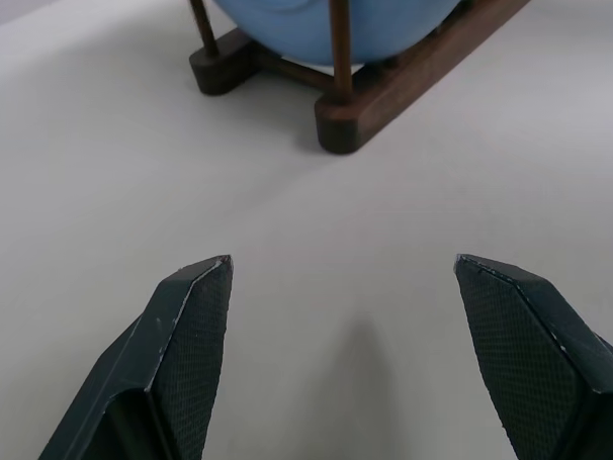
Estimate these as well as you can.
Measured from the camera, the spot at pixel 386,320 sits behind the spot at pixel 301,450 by 2.4 centimeters.
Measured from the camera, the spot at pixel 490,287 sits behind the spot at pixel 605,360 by 2.5 centimeters.
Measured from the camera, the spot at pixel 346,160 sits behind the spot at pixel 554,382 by 12.3 centimeters.
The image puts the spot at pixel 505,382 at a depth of 7.9 centimeters.
